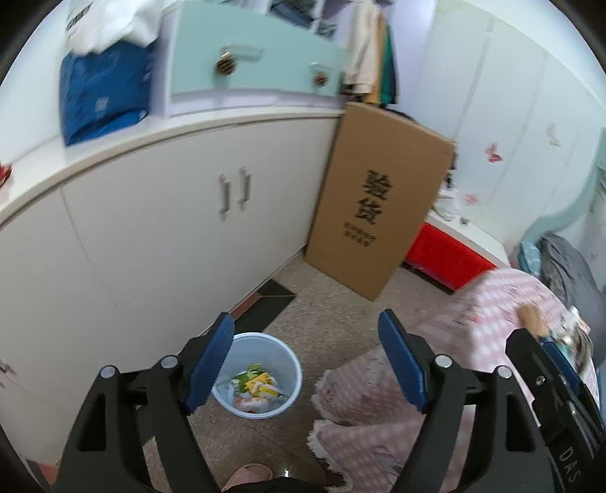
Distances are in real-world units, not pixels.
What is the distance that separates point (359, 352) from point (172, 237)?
820mm

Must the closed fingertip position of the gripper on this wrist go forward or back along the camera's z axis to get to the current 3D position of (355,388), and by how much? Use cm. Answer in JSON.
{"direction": "forward", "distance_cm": 28.6}

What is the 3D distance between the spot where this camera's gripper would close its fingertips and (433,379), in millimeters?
80

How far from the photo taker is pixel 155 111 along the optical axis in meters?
0.382

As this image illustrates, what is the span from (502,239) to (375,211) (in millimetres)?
1105

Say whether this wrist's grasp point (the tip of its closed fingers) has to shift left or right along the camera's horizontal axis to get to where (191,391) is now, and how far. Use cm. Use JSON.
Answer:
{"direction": "left", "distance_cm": 3.8}

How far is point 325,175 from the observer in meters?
0.964

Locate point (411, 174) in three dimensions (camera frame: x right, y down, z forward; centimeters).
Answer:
(37.9, -28.3, 73.5)

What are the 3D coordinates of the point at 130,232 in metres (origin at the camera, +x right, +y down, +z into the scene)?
(-0.328, -0.040, 0.347)

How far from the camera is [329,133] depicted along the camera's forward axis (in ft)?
2.626

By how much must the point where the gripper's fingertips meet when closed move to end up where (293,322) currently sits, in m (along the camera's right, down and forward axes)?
(-0.048, 0.257, 0.828)

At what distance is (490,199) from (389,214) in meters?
0.906

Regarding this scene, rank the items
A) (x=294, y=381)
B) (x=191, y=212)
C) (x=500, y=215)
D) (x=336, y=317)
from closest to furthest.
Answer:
(x=191, y=212), (x=294, y=381), (x=336, y=317), (x=500, y=215)

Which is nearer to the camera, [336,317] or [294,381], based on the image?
[294,381]

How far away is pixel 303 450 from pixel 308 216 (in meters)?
0.956

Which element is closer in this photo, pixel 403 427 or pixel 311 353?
pixel 403 427

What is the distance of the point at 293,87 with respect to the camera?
61.9cm

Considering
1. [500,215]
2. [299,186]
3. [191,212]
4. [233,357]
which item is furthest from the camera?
[500,215]

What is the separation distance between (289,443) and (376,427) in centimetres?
55.4

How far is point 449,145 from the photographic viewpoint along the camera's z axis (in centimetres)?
60.3

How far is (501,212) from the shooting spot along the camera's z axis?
43.24 inches

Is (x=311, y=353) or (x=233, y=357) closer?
(x=233, y=357)

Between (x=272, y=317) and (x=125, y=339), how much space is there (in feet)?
2.033

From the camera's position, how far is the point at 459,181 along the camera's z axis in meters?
1.183

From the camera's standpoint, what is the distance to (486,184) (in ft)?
3.544

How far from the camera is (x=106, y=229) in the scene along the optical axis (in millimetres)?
294

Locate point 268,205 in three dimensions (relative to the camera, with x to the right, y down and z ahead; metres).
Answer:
(-0.117, -0.154, 0.731)
